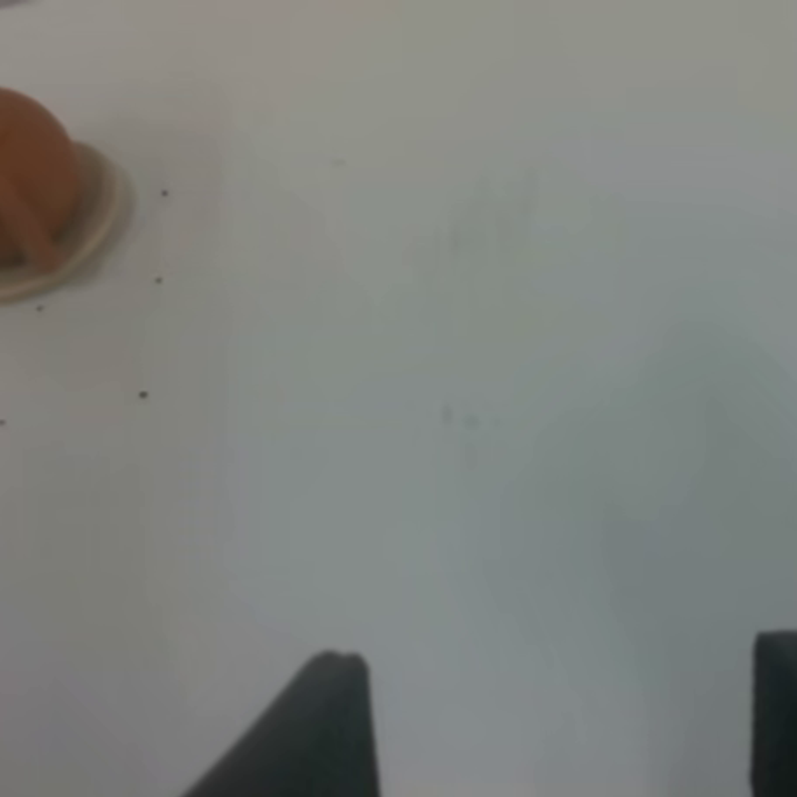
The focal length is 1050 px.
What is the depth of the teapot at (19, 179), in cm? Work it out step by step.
Real size ≈ 7.2 cm
Edges: (19, 93), (19, 259)
Size in pixels = 259 − 93 = 166 px
Distance = focal length × real size ÷ size in pixels = 1050 × 7.2 ÷ 166 = 45.5 cm
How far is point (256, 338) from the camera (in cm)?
47.5
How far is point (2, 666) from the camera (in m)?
0.391
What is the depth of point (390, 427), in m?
0.432
